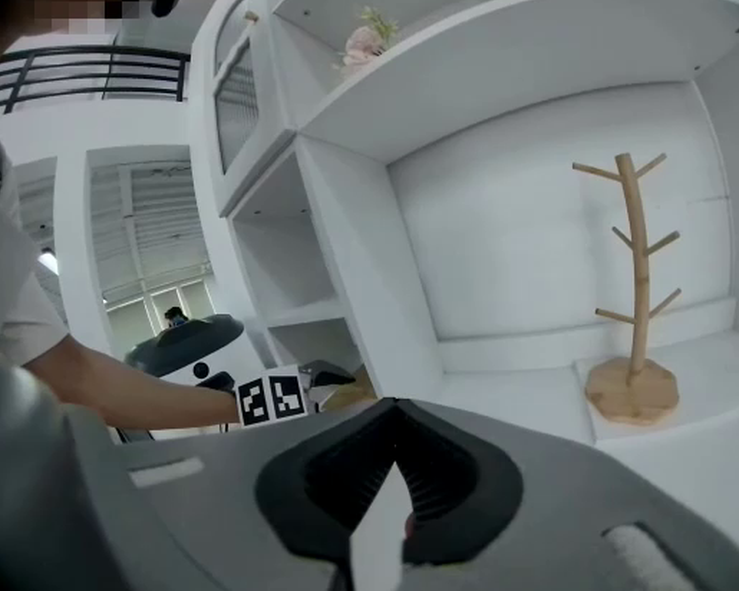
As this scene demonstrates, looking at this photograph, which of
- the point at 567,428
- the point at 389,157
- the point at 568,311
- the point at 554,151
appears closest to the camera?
the point at 567,428

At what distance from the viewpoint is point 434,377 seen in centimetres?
43.4

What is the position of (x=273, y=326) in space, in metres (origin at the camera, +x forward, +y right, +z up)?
(0.433, -0.199, -0.063)

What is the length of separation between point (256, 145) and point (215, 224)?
1.079m

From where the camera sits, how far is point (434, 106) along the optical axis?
0.808 ft

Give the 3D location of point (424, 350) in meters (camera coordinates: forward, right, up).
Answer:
(0.416, 0.108, -0.111)

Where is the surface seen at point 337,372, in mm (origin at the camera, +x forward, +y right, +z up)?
(385, -59, -140)

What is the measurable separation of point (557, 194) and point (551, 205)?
0.023 metres

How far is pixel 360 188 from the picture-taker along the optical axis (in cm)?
33.7

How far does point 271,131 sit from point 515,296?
48.9cm

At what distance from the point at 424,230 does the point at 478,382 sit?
346 mm

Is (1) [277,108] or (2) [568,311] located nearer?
(1) [277,108]

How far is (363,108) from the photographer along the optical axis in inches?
8.97

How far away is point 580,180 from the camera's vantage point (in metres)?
0.235

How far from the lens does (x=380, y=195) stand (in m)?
0.382

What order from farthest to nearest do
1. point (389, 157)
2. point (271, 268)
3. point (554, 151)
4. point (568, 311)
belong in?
point (271, 268)
point (389, 157)
point (568, 311)
point (554, 151)

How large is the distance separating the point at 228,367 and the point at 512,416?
857 millimetres

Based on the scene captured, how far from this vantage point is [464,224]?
380mm

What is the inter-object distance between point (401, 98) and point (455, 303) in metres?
0.378

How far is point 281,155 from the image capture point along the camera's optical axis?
0.278 metres

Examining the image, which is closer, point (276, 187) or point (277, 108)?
point (277, 108)

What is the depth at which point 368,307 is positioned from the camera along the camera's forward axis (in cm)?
30.8

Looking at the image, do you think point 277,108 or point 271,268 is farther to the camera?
point 271,268
